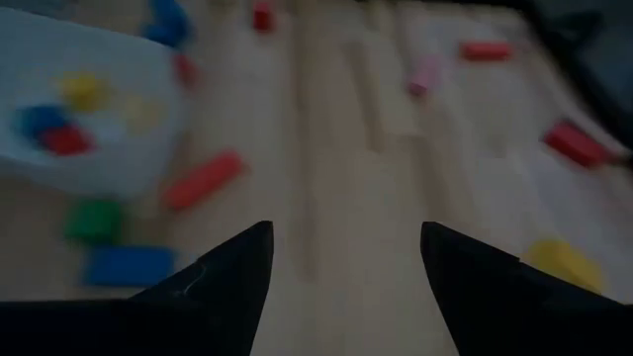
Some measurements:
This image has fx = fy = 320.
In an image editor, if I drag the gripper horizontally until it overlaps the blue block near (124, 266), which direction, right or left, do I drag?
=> Left
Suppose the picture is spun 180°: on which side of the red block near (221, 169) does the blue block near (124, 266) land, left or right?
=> Right
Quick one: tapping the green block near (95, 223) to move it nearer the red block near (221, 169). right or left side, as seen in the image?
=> Left
